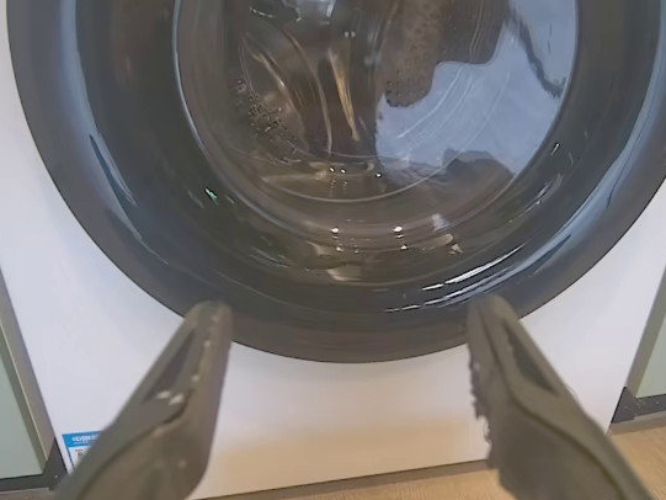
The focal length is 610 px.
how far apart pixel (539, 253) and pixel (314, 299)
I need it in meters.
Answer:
0.194 metres.
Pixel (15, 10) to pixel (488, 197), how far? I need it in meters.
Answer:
0.360 metres.
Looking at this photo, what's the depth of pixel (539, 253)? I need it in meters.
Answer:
0.502 metres.
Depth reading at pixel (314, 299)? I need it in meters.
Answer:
0.501 metres.
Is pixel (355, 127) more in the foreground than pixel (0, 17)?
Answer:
No.
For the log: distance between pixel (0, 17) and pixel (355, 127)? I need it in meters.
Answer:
0.253 metres.
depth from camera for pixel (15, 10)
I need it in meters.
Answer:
0.359 metres.
